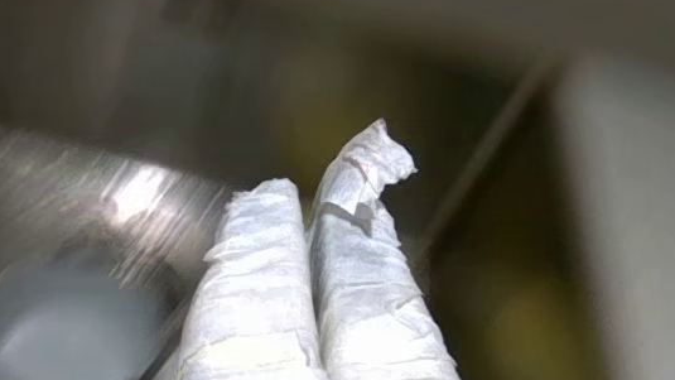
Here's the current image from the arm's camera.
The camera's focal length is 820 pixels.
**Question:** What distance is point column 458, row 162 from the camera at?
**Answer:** Around 661 mm

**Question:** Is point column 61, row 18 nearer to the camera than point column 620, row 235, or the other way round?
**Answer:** Point column 620, row 235

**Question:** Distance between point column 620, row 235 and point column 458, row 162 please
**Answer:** Around 189 mm

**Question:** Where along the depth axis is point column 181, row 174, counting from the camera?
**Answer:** Around 683 mm

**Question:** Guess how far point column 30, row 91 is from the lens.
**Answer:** Around 634 mm

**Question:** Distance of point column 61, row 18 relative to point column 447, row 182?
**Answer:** Around 327 mm

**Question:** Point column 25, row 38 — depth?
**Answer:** Around 611 mm

